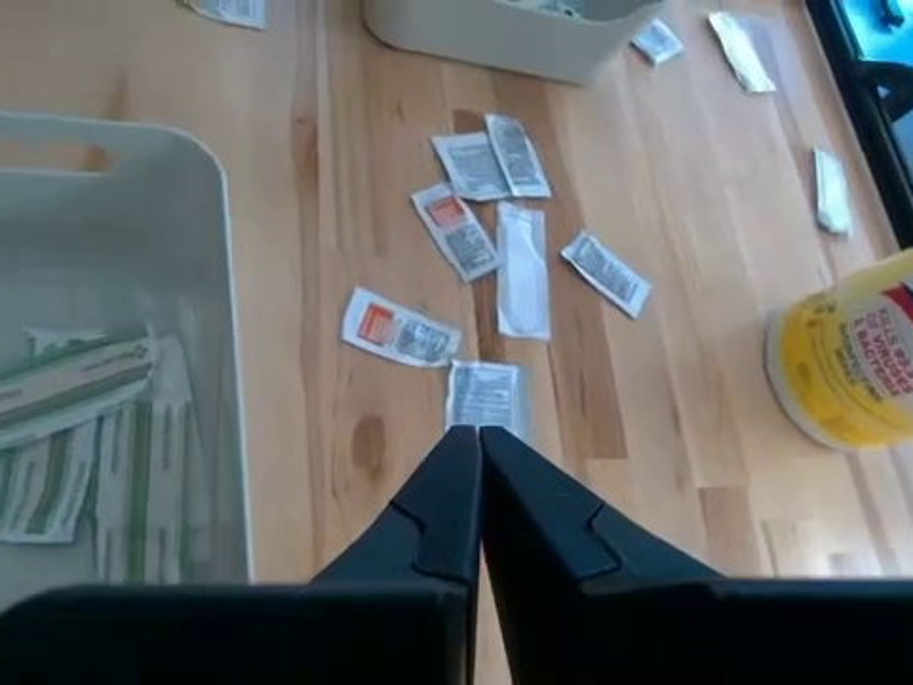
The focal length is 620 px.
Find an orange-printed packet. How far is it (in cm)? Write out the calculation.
Location: (387, 330)
Edges: (347, 312), (452, 357)
Apparent size = √((452 − 347)² + (357 − 312)²) = 114 px
Physical size ≈ 6.1 cm
Depth = focal length × physical size ÷ apparent size = 620 × 6.1 ÷ 114 = 33.2 cm
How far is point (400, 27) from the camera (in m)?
0.385
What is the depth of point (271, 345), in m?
0.305
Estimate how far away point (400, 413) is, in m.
0.316
